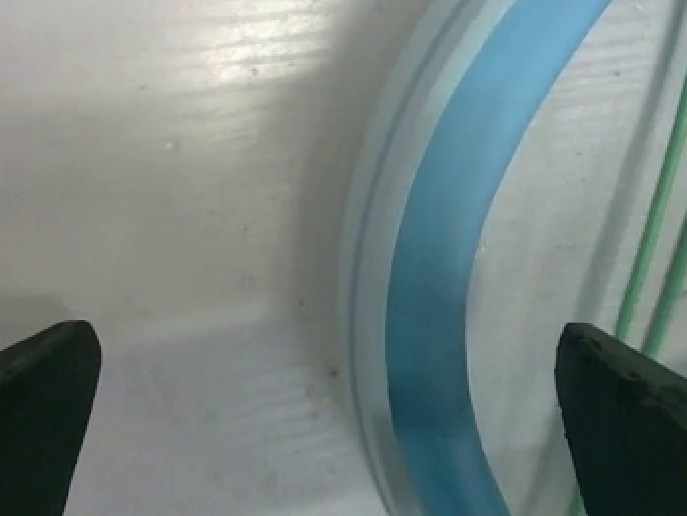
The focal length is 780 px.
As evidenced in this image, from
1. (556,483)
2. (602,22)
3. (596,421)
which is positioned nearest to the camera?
(596,421)

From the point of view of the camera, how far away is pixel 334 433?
0.177 meters

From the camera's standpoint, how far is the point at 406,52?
150 millimetres

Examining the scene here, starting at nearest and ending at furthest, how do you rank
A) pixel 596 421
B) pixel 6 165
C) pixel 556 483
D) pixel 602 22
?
pixel 596 421 < pixel 6 165 < pixel 602 22 < pixel 556 483

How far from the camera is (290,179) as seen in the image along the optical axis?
0.519 feet

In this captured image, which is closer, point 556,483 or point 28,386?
point 28,386

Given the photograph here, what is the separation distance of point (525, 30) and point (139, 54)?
0.070m

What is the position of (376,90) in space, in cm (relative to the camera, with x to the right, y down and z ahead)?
(0.7, -3.4, 15.7)

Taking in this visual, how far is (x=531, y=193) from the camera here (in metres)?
0.172

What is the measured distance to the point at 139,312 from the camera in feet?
0.517

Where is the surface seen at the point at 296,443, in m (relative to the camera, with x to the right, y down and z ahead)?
(-0.010, 0.042, 0.175)

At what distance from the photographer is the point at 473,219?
133 mm

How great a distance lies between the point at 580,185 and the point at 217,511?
0.361 ft

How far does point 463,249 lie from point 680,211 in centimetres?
7.8

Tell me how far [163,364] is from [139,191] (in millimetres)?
37

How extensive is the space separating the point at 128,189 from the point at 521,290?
0.294 ft

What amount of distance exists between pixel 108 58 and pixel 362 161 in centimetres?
5.1

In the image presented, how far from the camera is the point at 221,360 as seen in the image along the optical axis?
16.5 centimetres

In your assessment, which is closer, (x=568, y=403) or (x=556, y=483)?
(x=568, y=403)

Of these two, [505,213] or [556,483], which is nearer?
[505,213]

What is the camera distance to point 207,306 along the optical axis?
0.161 m

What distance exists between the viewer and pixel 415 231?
130 mm

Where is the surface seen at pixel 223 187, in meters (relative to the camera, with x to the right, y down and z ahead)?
(-0.024, -0.014, 0.155)
